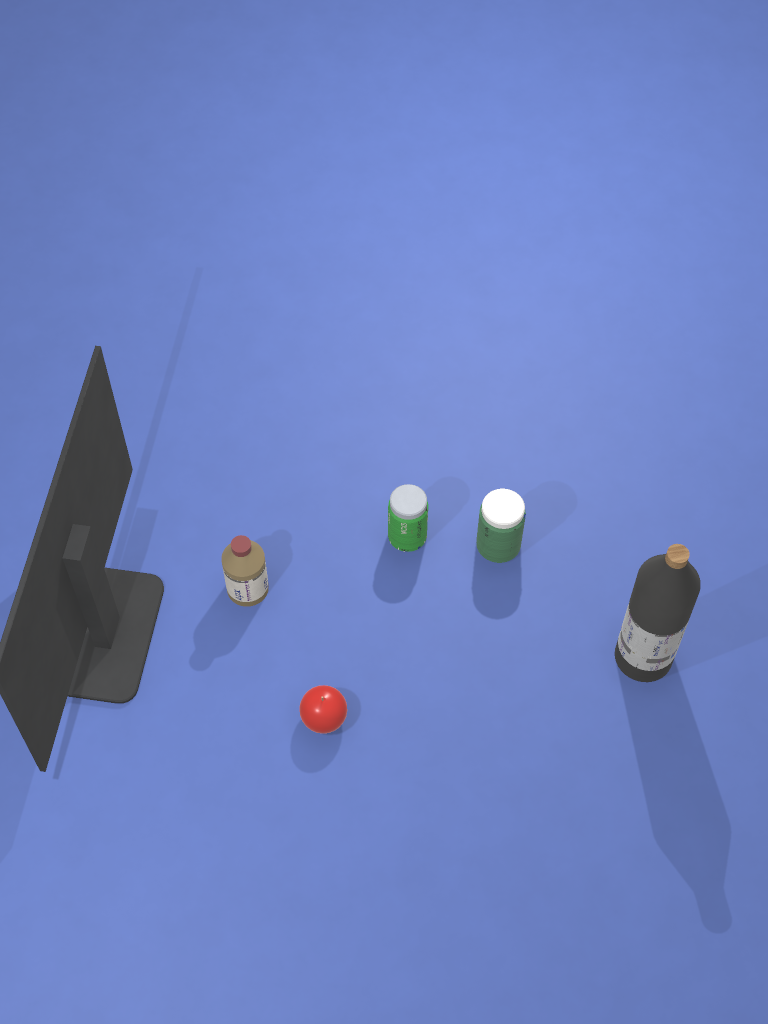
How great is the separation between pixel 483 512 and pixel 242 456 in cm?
43.8

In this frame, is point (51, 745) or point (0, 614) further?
point (0, 614)

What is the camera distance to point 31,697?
1.980 meters

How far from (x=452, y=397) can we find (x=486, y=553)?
32.0 cm

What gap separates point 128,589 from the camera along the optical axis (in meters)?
2.314

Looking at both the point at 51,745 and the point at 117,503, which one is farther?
the point at 117,503

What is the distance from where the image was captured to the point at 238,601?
230.1 centimetres

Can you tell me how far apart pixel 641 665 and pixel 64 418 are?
1.031 m

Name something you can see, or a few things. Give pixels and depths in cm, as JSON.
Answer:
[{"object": "bottle", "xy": [245, 571], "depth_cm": 222.7}]

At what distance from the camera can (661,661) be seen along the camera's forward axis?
7.175 feet

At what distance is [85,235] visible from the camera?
270.6 centimetres

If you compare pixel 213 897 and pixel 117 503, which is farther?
pixel 117 503

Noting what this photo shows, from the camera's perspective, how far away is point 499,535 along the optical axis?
7.460ft

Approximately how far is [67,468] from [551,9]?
62.68 inches

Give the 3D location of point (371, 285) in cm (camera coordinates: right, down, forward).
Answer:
(-2.2, -40.1, 264.6)

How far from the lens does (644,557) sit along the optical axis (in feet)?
7.733

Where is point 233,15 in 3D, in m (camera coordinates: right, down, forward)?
(-0.303, -1.000, 3.013)

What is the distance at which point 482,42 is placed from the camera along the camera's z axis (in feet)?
9.754
